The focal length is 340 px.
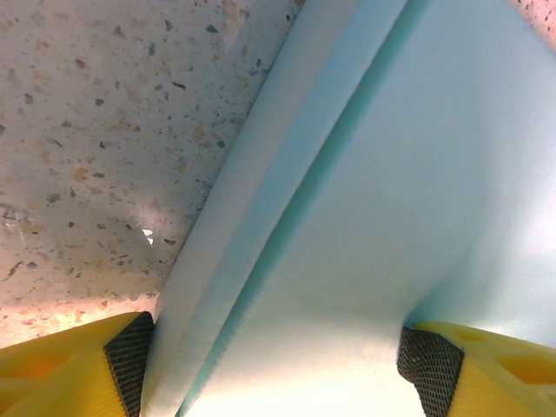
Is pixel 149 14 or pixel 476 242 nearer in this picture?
pixel 149 14

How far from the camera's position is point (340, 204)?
0.082 m

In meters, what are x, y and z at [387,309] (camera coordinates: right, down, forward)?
(0.033, 0.030, 0.100)

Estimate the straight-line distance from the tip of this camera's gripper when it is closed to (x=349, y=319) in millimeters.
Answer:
20

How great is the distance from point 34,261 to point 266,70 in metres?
0.080

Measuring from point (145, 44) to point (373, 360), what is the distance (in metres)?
0.109

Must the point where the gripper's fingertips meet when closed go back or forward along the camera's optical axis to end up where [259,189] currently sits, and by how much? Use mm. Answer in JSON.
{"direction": "back", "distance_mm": 25}

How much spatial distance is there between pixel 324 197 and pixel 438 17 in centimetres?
4.7

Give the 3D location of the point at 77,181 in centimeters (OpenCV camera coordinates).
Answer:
(-5.0, -0.7, 8.4)

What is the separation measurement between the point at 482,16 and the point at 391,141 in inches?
1.39

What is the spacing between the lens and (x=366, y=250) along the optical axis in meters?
0.090

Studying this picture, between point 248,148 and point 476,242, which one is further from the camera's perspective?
point 476,242

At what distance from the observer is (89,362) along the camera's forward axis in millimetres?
65

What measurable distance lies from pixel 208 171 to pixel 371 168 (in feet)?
0.142

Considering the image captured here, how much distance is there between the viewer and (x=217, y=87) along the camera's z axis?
0.085 m

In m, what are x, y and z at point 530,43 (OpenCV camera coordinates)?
(0.064, -0.042, 0.085)

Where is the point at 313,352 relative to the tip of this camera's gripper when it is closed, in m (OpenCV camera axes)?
(0.009, 0.008, 0.005)

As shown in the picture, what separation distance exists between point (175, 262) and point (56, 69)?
5.7 cm

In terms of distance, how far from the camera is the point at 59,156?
8.1cm

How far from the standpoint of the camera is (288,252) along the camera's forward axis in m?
0.082

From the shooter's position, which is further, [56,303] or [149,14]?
[56,303]

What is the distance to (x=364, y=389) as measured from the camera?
0.111 m

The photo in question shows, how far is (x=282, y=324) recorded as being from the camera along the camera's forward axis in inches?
3.55

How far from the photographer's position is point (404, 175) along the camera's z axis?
0.086 meters

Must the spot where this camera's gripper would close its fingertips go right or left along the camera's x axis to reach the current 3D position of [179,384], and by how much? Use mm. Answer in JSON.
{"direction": "left", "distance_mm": 25}
